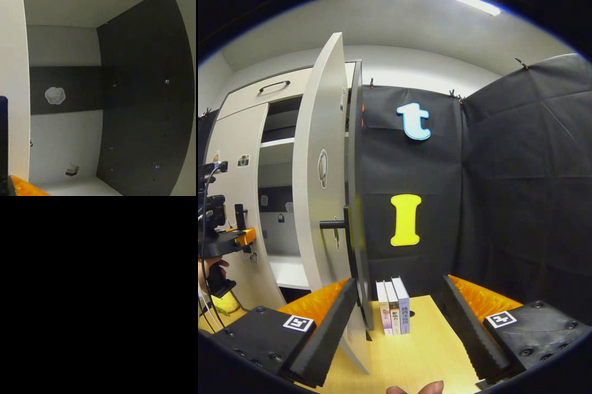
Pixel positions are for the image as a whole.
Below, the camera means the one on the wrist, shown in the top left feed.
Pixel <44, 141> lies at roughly 0.451 m from the camera.
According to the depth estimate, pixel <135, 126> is 0.407 m from the camera.
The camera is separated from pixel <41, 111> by 0.442 m.
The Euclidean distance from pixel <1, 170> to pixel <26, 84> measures 0.072 m.
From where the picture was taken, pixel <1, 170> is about 0.102 m away.
